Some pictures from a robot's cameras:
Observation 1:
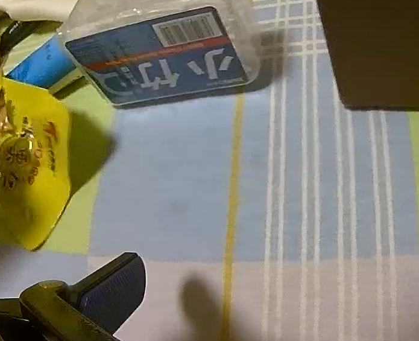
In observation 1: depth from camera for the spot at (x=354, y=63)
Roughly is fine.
152 millimetres, roughly.
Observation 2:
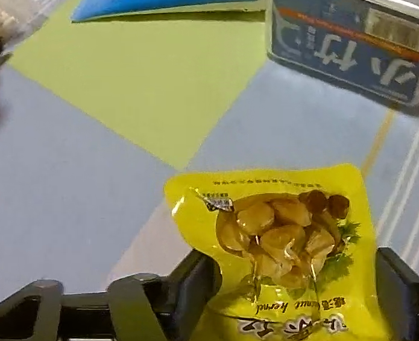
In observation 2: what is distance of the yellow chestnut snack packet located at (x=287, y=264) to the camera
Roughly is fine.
It's roughly 141 millimetres from the lens.
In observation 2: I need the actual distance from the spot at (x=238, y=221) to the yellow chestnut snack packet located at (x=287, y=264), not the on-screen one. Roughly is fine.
Estimated: 21 millimetres.
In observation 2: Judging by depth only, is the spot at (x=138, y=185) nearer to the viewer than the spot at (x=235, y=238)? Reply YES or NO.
NO
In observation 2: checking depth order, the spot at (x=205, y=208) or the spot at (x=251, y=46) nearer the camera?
The spot at (x=205, y=208) is closer.
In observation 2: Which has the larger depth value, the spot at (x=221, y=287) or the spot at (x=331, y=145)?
The spot at (x=331, y=145) is the more distant one.
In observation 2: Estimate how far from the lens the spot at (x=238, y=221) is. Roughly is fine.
148 millimetres.
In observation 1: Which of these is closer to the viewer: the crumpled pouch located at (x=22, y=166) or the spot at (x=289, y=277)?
The closer one is the spot at (x=289, y=277).
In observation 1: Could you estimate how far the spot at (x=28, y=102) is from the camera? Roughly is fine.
208 millimetres, roughly.
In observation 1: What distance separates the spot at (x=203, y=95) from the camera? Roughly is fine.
It's 216 millimetres away.
